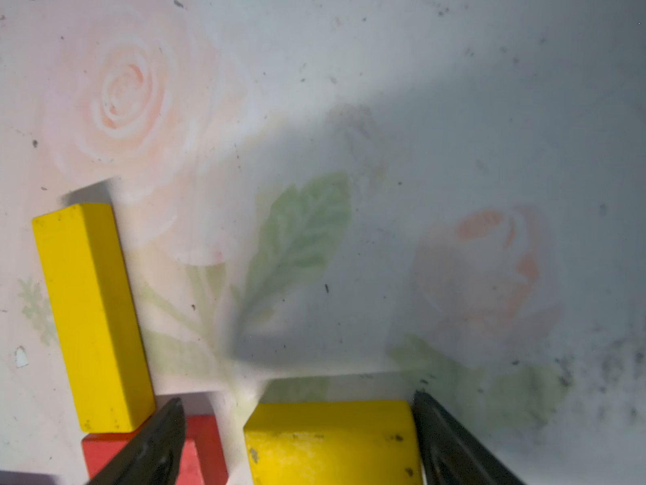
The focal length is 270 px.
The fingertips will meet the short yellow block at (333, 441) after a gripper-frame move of 14 mm to the right, 4 mm down and 9 mm back.
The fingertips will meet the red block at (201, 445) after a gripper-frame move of 35 mm to the left, 25 mm down and 1 mm forward.
